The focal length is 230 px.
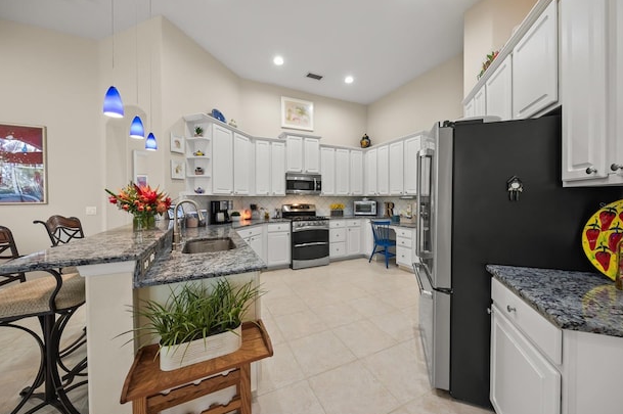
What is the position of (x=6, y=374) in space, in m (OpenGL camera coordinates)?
(-2.31, -1.27, -1.70)

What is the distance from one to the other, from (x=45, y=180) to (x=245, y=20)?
3.46 m

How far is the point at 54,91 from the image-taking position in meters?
3.05

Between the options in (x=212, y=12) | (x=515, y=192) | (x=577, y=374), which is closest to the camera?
(x=577, y=374)

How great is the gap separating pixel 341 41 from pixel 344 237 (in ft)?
11.6

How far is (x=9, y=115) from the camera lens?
2.83m

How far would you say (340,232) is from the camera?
485 centimetres

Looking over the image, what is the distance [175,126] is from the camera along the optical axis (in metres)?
3.14

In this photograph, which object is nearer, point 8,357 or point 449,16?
point 8,357

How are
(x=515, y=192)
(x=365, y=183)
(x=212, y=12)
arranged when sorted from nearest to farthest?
(x=515, y=192) → (x=212, y=12) → (x=365, y=183)

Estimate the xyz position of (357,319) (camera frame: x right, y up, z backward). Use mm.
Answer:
(506, -1241, -2510)

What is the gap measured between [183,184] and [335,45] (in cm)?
319

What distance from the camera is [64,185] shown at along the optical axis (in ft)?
10.2

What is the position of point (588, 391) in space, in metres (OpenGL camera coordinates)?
(1.00, -0.66, -0.83)

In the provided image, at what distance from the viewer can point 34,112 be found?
2948 millimetres

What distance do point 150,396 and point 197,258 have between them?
28.2 inches

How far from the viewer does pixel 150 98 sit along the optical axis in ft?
9.88

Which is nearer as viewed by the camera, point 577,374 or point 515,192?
point 577,374

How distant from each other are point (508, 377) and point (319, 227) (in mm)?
3490

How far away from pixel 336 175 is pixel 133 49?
392 centimetres

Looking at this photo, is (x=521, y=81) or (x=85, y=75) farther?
(x=85, y=75)

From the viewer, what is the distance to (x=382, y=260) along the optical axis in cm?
489

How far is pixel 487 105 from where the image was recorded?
2203 millimetres
